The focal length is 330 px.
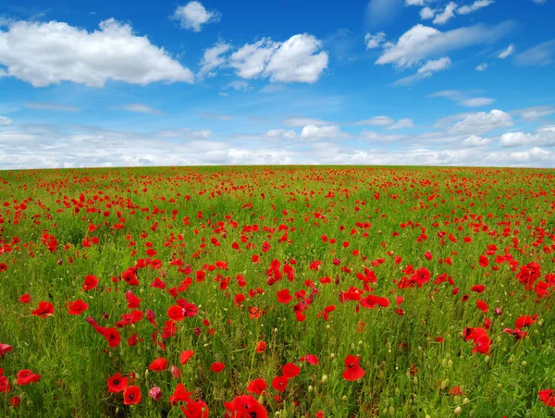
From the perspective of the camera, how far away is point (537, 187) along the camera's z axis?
1230cm

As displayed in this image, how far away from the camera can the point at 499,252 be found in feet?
14.9

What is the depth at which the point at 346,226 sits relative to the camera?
612 cm

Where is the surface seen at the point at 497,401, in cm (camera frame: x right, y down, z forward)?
(123, 108, 183)

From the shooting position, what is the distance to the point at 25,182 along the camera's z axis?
16.1m

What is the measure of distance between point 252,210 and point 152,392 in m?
6.31

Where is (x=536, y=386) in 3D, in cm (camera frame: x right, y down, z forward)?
(166, 114, 210)

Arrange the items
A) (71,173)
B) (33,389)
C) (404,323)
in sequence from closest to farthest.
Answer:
(33,389) → (404,323) → (71,173)

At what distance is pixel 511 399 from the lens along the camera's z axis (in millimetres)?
1836

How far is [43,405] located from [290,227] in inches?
158

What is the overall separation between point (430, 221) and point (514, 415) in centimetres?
547

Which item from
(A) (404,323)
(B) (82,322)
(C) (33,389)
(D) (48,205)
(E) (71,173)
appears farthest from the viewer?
(E) (71,173)

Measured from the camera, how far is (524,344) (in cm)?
243

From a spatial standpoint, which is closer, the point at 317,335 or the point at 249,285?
the point at 317,335

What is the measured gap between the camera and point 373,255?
14.8 feet

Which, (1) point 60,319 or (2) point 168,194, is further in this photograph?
(2) point 168,194

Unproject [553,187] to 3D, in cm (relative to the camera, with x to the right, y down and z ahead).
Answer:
(1072, -84, 1270)

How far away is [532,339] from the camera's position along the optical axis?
2.59 metres

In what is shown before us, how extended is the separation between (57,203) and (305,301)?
833 cm

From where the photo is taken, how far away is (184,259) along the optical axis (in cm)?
411

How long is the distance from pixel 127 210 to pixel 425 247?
605cm

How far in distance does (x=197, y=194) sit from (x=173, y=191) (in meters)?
1.64

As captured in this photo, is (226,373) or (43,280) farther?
(43,280)
